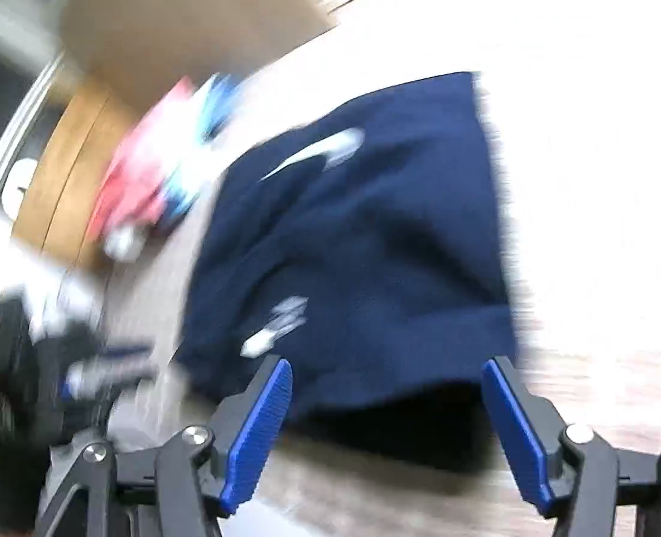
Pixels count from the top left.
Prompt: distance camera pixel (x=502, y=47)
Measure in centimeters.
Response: It's about 25.4 centimeters away.

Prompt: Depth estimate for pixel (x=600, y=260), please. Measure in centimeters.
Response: Looks like 16.4 centimeters.

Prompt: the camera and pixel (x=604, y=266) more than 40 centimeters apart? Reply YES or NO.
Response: NO.

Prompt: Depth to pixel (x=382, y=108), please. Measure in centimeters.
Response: Roughly 27.3 centimeters from the viewpoint.

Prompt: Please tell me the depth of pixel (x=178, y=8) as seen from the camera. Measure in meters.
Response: It's about 0.486 meters away.

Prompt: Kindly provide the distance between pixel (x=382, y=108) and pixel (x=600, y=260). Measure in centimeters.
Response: Around 19.7 centimeters, point to point.

